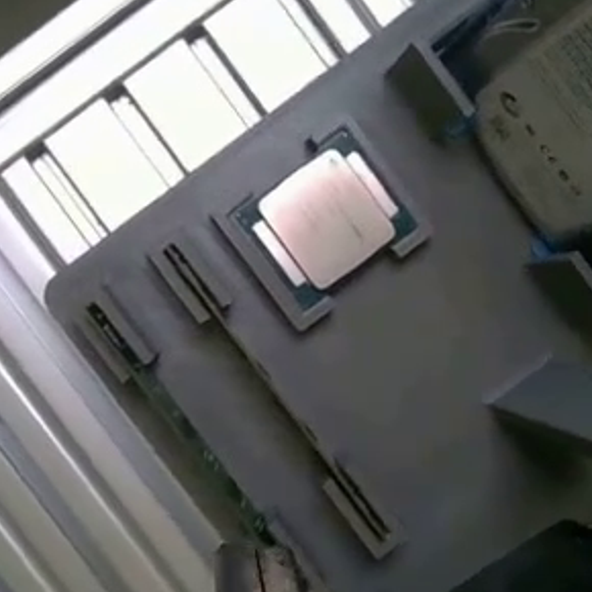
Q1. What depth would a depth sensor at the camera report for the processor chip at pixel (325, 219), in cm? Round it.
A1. Approx. 30 centimeters.

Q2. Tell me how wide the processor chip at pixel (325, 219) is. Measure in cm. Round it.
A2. Approx. 5 centimeters.

